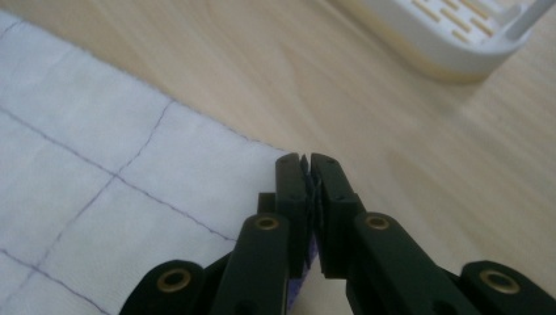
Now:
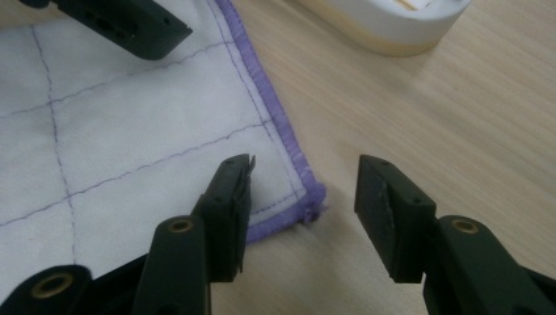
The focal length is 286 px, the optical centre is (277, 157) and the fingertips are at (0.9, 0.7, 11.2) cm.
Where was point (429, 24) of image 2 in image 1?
[483, 58]
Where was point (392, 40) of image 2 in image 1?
[447, 67]
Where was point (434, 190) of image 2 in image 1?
[470, 205]
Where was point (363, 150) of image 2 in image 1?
[410, 161]
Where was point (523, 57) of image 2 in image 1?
out of view
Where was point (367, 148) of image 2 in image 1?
[414, 161]
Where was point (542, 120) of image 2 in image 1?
out of view
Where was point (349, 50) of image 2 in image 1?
[404, 72]
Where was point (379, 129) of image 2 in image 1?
[426, 145]
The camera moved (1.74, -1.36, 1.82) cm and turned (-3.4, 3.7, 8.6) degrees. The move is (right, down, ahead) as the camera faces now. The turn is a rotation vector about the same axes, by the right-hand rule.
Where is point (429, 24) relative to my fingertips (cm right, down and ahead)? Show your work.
In image 1: (483, 58)
Lens distortion: small, but the point shifts too little to triangulate reliably
Estimated depth ≈ 13.0 cm
Right of the camera = (x - centre x) × depth / focal length = (429 - 277) × 13.0 / 286 = 6.9 cm
Down from the camera = (y - centre y) × depth / focal length = (24 - 157) × 13.0 / 286 = -6.0 cm
Offset = (right, down, depth) - fingertips = (6.9, -6.0, 13.0) - (0.9, 0.7, 11.2) = (6.0, -6.7, 1.8) cm
If I closed now, would that point be between the fingertips? no
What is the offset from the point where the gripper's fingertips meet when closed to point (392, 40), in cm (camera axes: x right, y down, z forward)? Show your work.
In image 1: (447, 67)
Lens distortion: small
Corrected for the turn = (447, 67) rotated by (3.4, -3.7, -8.6) degrees = (410, 28)
Disparity in x = 410 - 392 = 18 px
Pixels from centre = 410 - 277 = 133 px
Depth = (focal length × move right - pixels from centre × move ahead) / disparity = (286 × 1.74 - 133 × 1.82) / 18 = (497.64 - 242.06) / 18 = 255.58 / 18 = 14.2 cm
Right of the camera = (x - centre x) × depth / focal length = (392 - 277) × 14.2 / 286 = 5.7 cm
Down from the camera = (y - centre y) × depth / focal length = (40 - 157) × 14.2 / 286 = -5.8 cm
Offset = (right, down, depth) - fingertips = (5.7, -5.8, 14.2) - (0.9, 0.7, 11.2) = (4.8, -6.5, 3.0) cm
If I closed now, would that point be between the fingertips? no
